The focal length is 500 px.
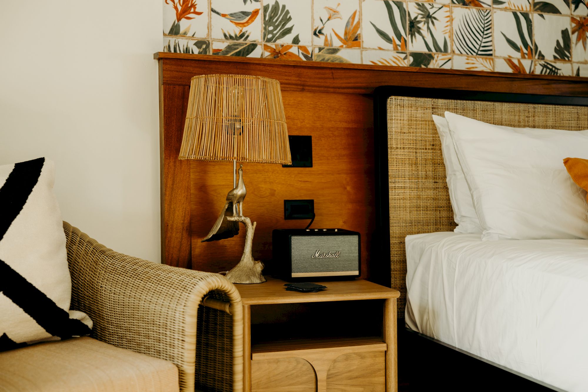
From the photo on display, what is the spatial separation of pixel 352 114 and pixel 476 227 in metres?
0.62

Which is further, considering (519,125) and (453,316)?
(519,125)

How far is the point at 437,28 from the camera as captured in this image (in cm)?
209

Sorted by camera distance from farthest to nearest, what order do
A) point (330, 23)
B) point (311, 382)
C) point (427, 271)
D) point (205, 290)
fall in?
point (330, 23), point (427, 271), point (311, 382), point (205, 290)

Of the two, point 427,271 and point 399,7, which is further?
point 399,7

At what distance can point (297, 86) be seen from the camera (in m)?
1.85

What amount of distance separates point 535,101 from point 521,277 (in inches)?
40.4

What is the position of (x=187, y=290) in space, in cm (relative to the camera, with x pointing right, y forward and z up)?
(-23, 106, -20)

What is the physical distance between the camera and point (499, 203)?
63.8 inches

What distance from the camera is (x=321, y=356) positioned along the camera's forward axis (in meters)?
1.41

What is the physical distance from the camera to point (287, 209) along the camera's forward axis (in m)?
1.84

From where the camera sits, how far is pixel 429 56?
2.08 metres

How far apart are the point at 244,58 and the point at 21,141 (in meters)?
0.80

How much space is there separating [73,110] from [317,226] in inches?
37.5

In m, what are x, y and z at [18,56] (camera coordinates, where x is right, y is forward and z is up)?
(-0.90, 1.62, 0.45)

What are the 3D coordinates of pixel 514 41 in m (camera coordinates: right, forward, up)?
(0.97, 2.18, 0.68)

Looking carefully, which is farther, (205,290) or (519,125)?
(519,125)

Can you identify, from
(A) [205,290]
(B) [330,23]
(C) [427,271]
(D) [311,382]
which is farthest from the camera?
(B) [330,23]

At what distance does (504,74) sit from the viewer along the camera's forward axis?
205 cm

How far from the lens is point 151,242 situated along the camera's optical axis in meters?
1.76

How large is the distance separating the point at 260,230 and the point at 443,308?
27.2 inches

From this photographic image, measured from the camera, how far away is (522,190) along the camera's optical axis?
1.64m

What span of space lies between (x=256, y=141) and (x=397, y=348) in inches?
34.0
